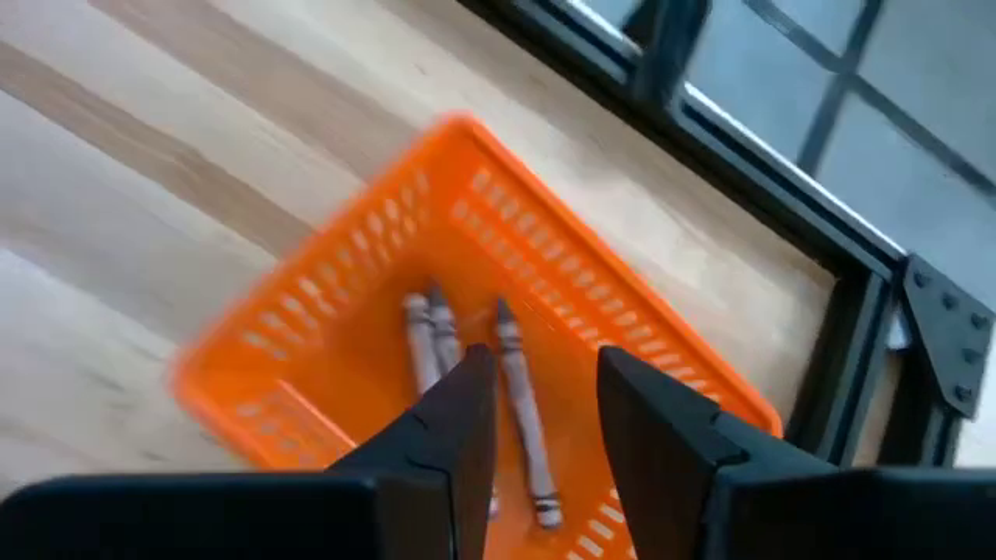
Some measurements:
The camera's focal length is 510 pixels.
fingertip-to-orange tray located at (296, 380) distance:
113 mm
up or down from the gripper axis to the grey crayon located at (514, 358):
down
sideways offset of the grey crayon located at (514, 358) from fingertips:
8 mm left
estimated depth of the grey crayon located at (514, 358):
198 mm
